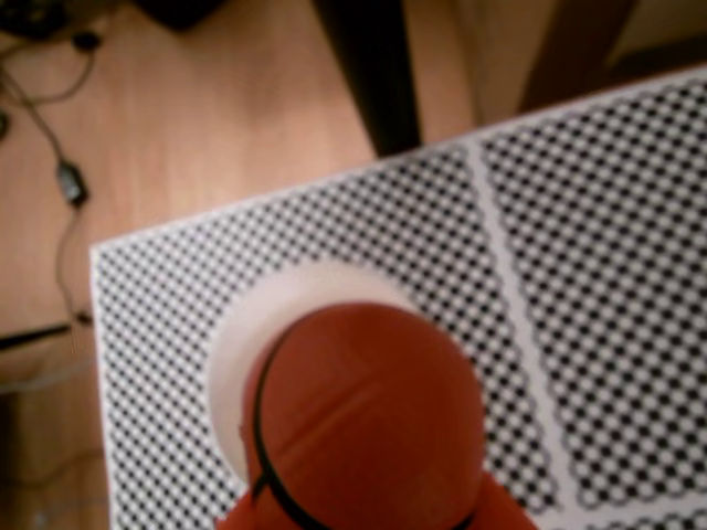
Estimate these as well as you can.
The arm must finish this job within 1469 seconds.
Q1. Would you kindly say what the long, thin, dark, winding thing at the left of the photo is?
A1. A cable

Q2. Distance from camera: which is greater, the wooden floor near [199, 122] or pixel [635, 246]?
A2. The wooden floor near [199, 122]

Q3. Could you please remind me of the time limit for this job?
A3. 1469 seconds

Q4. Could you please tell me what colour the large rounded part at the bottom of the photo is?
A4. It is red or orange-red.

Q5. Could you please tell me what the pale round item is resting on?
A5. The checkered tabletop

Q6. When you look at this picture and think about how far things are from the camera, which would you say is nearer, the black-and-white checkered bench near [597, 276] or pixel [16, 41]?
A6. The black-and-white checkered bench near [597, 276]

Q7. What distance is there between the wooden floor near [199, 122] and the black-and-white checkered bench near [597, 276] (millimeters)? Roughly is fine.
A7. About 976mm

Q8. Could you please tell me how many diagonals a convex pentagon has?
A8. A convex pentagon has five diagonals.

